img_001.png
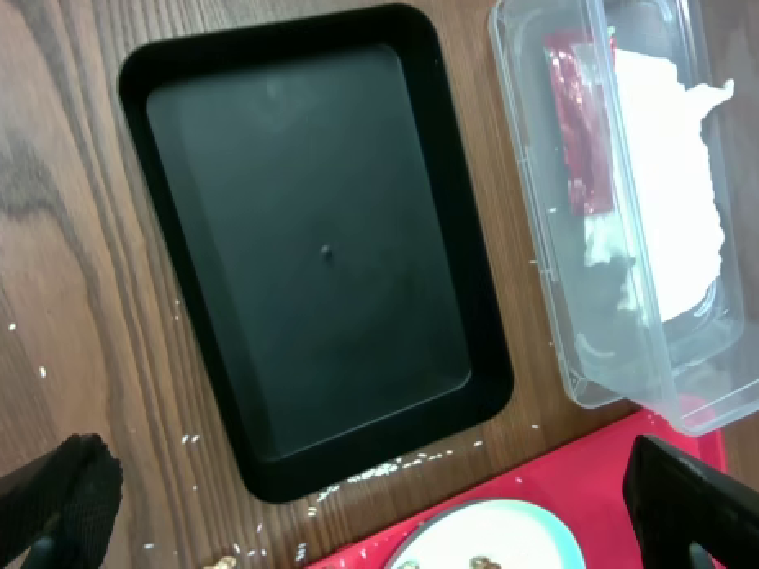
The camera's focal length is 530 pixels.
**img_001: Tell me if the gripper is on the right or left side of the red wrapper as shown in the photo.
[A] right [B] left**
B

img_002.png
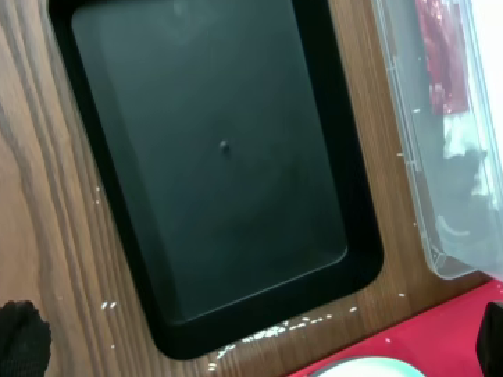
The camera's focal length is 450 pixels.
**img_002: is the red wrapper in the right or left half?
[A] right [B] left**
A

